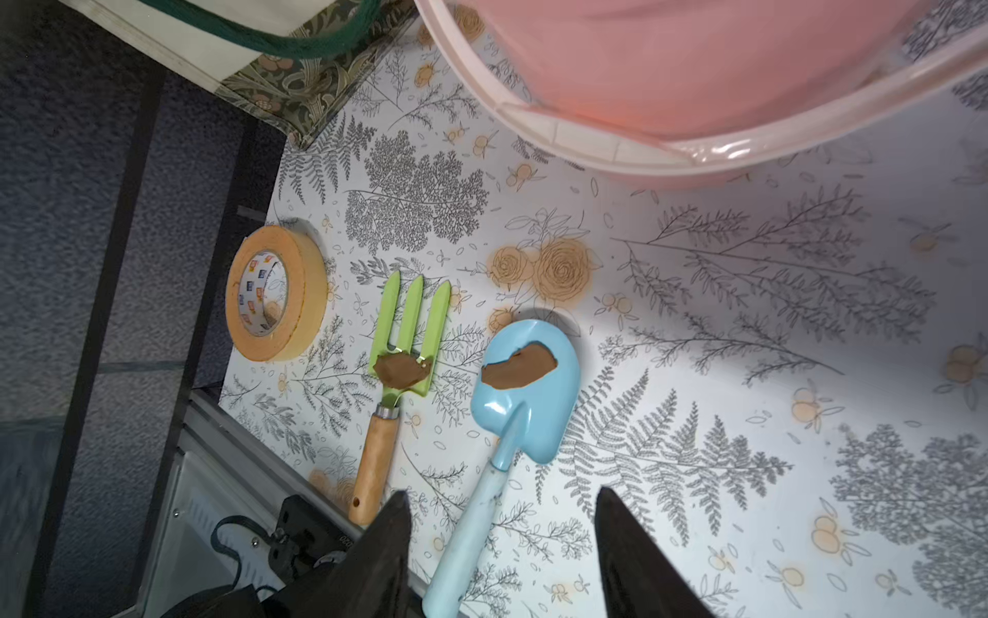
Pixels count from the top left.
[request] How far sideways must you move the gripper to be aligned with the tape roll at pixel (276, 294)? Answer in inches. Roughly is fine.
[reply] Should be 9 in to the left.
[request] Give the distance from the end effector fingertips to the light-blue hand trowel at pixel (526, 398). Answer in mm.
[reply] Approximately 144 mm.
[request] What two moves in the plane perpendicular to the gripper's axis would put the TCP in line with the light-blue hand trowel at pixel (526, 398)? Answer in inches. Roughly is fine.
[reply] It's 1 in to the right and 3 in down.
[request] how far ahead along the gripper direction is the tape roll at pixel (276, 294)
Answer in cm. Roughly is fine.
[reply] Roughly 27 cm.
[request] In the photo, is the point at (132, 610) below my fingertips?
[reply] Yes.
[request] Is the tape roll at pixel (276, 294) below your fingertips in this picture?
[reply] No.
